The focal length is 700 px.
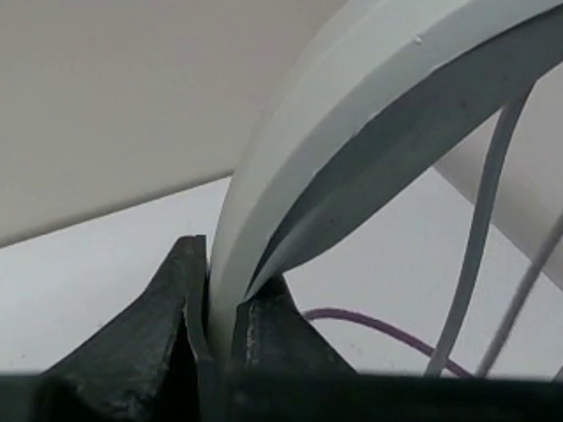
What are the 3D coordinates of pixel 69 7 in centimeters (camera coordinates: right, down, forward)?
(-19.1, -18.3, 61.0)

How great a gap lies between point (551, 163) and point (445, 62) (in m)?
0.88

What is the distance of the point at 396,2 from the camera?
0.305 feet

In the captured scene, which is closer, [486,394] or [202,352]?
[486,394]

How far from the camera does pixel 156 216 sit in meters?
0.85

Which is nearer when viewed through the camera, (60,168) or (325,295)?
(60,168)

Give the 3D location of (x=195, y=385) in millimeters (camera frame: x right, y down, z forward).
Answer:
(-13, 26, 102)

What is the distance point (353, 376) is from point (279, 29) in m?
0.77

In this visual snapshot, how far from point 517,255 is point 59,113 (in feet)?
1.97

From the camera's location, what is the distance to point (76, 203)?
0.80 meters

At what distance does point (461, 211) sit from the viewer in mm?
954

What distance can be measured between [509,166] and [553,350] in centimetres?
26.7

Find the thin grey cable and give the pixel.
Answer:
(491, 196)

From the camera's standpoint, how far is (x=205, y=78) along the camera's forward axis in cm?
76.4

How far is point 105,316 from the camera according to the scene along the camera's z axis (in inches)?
28.98

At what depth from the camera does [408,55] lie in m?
0.09

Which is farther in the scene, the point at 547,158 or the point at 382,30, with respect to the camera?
the point at 547,158

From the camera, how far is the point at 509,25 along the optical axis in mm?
89
